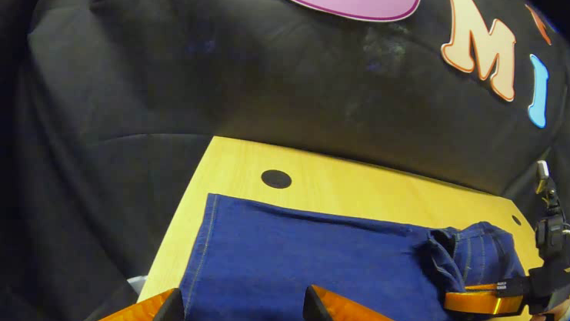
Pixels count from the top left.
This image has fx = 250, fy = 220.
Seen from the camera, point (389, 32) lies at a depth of fourteen inches.
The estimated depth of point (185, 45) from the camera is fourteen inches.
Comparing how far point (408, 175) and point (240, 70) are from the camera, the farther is point (408, 175).
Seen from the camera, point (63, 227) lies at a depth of sixteen inches.
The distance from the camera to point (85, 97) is fifteen inches.
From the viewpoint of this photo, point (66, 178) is sixteen inches away.
